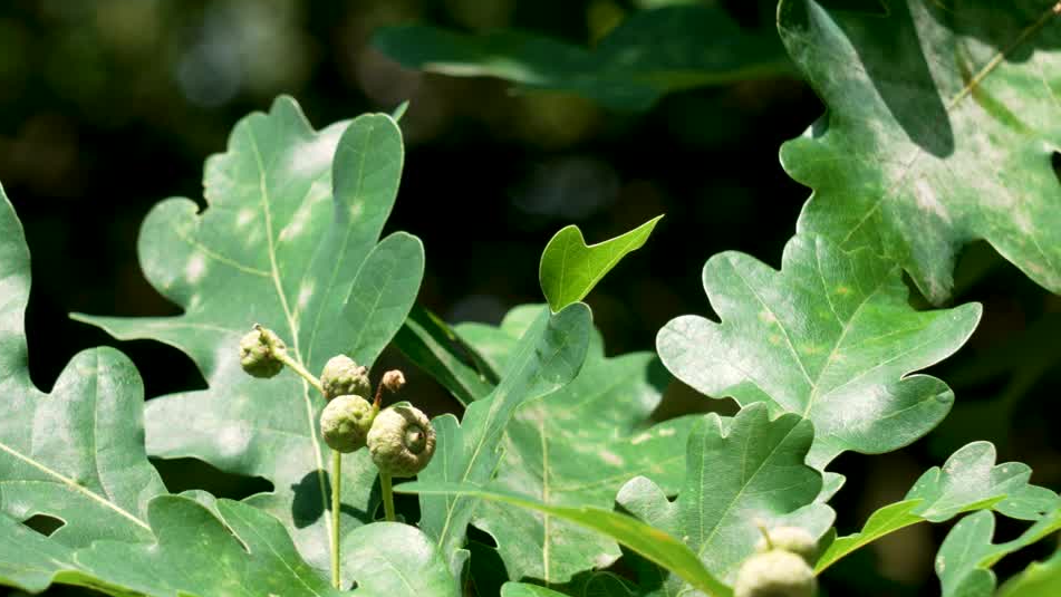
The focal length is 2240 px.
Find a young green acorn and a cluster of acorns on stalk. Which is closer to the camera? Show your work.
Young green acorn: at (775, 586), depth ≈ 24.0 cm
Cluster of acorns on stalk: at (351, 406), depth ≈ 29.7 cm
Comparison: 24.0 < 29.7
Answer: young green acorn
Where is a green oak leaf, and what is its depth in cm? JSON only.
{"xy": [214, 579], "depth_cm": 26.9}
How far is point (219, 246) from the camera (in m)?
0.35
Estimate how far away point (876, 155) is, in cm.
33.8
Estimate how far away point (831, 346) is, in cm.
31.4
